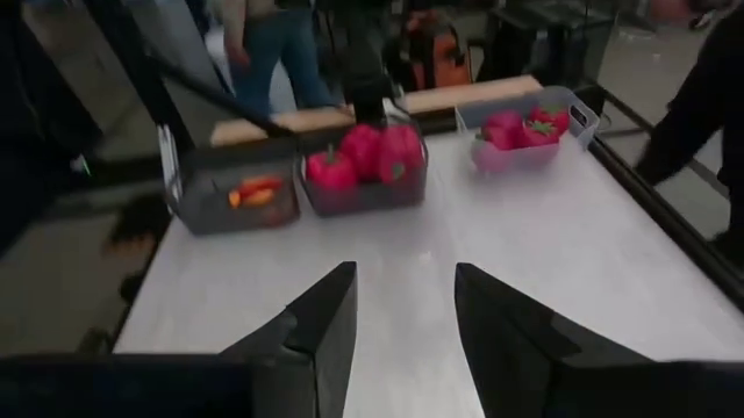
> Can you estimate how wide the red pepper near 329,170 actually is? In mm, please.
Roughly 63 mm.
